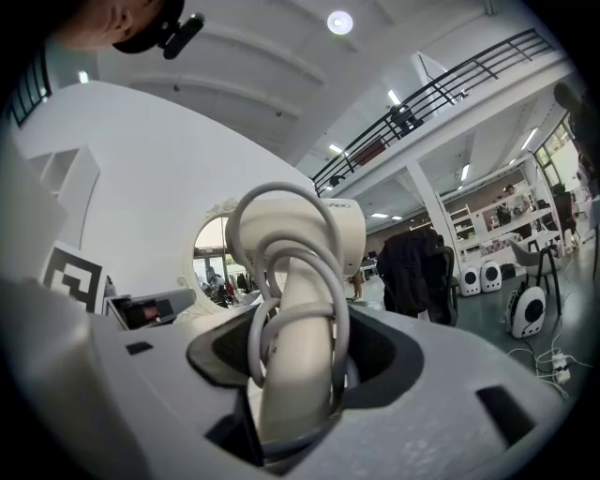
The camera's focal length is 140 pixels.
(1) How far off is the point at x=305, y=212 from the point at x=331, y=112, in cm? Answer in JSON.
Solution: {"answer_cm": 509.2}
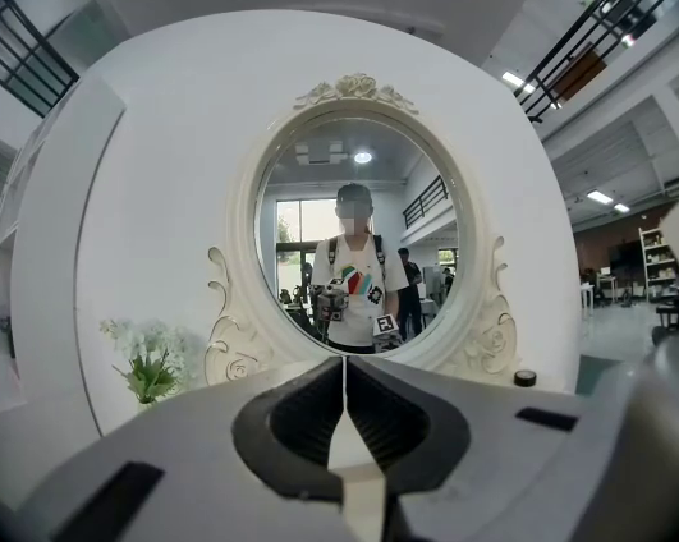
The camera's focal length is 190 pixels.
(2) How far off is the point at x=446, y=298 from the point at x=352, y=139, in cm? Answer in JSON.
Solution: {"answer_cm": 42.9}
